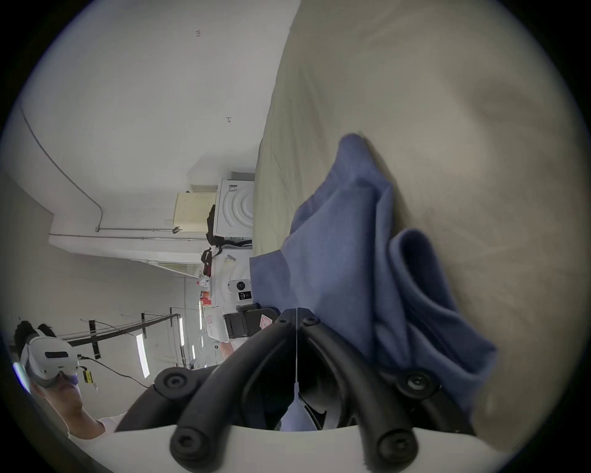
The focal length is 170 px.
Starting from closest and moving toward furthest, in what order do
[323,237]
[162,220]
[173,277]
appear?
[323,237] < [162,220] < [173,277]

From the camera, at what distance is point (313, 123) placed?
0.566 ft

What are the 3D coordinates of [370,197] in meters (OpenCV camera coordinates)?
(0.041, -0.021, 0.088)

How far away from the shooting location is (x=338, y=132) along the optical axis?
12.5 centimetres

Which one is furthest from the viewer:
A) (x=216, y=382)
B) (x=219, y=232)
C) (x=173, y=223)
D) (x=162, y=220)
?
(x=162, y=220)

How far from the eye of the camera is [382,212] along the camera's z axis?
0.081 m

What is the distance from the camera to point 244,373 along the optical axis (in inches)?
1.93

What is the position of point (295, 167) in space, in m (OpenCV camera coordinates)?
(-0.001, -0.100, 0.240)

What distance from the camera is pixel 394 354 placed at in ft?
0.202

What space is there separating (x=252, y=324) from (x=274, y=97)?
0.814 meters

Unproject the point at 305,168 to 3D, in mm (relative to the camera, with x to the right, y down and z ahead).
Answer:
(12, -82, 200)

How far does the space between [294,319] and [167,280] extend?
518.7 cm

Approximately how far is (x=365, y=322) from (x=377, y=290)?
17 millimetres

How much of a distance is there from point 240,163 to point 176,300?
420.0 centimetres

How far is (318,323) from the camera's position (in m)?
0.084

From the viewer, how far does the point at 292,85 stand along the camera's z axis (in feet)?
0.888

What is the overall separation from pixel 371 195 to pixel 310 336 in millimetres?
79

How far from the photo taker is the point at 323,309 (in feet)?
0.317

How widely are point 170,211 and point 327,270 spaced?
2699 mm

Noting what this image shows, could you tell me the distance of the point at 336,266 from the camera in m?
0.096

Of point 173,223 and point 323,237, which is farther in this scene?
point 173,223

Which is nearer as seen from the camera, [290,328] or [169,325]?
[290,328]

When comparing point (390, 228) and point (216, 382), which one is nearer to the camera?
point (216, 382)
